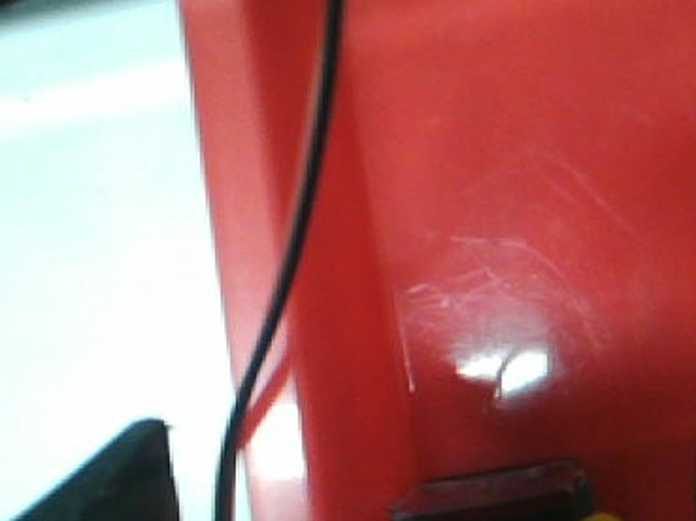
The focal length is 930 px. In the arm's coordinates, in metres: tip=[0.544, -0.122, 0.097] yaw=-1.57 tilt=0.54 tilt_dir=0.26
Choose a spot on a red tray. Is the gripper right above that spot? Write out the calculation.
Red tray: at (689, 116)
Going straight down, the gripper lands at: (504, 442)
Offset right in the picture ≈ 0.039 m
Offset up in the picture ≈ 0.062 m
Picture right, in the arm's axes = (cos(yaw), sin(yaw)) = (cos(-1.57), sin(-1.57)) = (0.001, -1.000)
Picture up, in the arm's axes = (-sin(yaw), cos(yaw)) = (1.000, 0.001)
Move = offset right · picture right + offset up · picture up = 0.039 · (0.001, -1.000) + 0.062 · (1.000, 0.001) = (0.062, -0.039) m
Goal = tip + move = (0.544, -0.122) + (0.062, -0.039) = (0.606, -0.161) m
Distance to move = √(0.062² + (-0.039)²) = 0.073 m
Lined up (within 0.02 m)? 0.073 ≥ 0.02, so no
